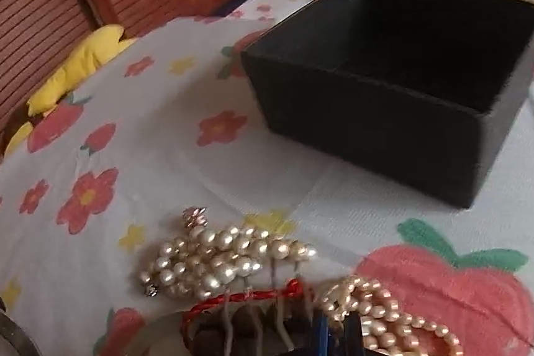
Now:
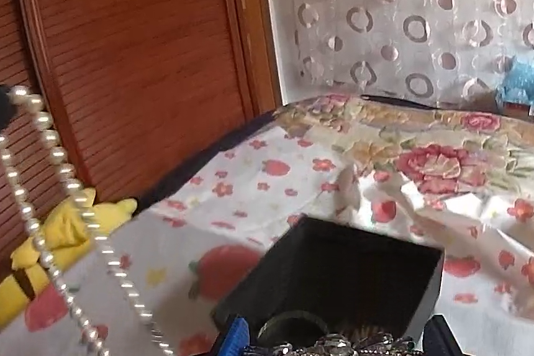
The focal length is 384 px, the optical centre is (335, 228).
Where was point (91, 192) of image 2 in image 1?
[118, 29]
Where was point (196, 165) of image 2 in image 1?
[236, 2]
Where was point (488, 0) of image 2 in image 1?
out of view
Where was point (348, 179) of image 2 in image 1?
hidden
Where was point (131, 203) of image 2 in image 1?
hidden
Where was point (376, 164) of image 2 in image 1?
hidden
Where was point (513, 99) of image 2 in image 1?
out of view
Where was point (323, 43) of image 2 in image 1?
out of view
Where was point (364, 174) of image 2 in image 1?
hidden
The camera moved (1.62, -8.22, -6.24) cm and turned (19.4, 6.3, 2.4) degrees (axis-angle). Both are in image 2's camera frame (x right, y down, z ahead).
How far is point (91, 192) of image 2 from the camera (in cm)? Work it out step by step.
Same point in image 1: (118, 29)
Lens distortion: too large to triangulate
Estimated depth ~ 65.4 cm
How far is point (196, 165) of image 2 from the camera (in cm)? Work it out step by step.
Same point in image 1: (236, 2)
Lens distortion: too large to triangulate
Estimated depth ~ 101.9 cm
